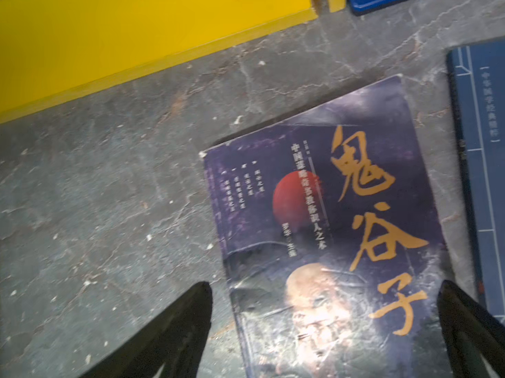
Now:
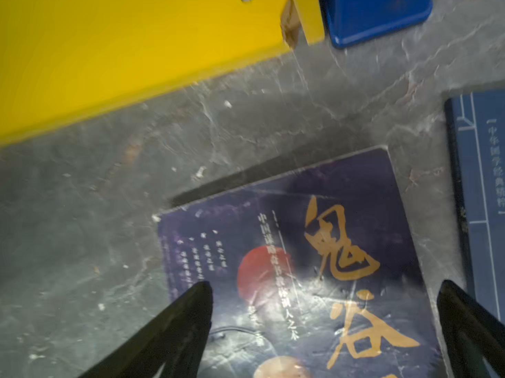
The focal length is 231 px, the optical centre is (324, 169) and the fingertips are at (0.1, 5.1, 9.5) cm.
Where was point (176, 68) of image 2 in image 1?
[219, 32]
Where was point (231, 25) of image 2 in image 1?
out of view
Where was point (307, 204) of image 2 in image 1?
[334, 132]
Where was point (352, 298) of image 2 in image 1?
[371, 209]
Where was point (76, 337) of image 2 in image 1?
[126, 264]
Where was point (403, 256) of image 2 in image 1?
[414, 171]
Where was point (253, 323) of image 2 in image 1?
[286, 237]
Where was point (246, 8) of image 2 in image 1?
out of view
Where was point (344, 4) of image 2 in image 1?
out of view
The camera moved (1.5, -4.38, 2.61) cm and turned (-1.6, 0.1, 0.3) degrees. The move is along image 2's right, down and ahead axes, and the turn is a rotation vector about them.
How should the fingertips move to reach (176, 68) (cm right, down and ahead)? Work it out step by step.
In image 1: (219, 32)
Lens distortion: small, but non-square pixels can throw off triangulation
Depth by eye ≈ 15.8 cm
Right of the camera ≈ -10.1 cm
Down from the camera ≈ -6.4 cm
Offset = (right, down, depth) - fingertips = (-10.1, -6.4, 15.8) - (0.1, 5.1, 9.5) = (-10.2, -11.5, 6.3) cm
Would the fingertips close on that exact spot? no
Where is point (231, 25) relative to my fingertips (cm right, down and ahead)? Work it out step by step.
In image 1: out of view, so can't triangulate
Depth by eye ≈ 15.2 cm
Right of the camera ≈ -6.1 cm
Down from the camera ≈ -8.8 cm
Offset = (right, down, depth) - fingertips = (-6.1, -8.8, 15.2) - (0.1, 5.1, 9.5) = (-6.2, -13.9, 5.7) cm
Would the fingertips close on that exact spot? no
